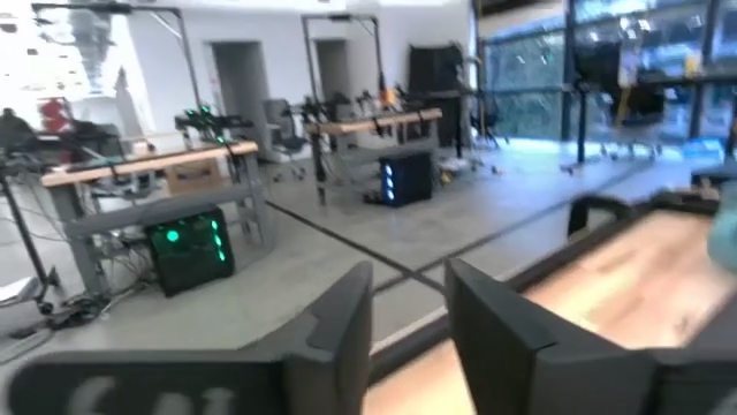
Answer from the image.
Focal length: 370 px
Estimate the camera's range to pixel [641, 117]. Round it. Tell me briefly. The depth of pixel [641, 117] is 14 feet.
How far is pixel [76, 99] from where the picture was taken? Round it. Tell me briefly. From the viewpoint of this photo, pixel [76, 99] is 11 feet away.
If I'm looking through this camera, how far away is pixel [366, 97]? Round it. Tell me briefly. In this image, the depth of pixel [366, 97] is roughly 13 feet.
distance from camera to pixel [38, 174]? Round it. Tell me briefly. Pixel [38, 174] appears at a camera distance of 7 feet.
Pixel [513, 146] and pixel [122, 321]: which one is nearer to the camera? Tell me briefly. Comparing pixel [513, 146] and pixel [122, 321], the smaller distance from the camera belongs to pixel [122, 321].
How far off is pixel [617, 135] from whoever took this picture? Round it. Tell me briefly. The z-distance from the camera to pixel [617, 135] is 15 feet.
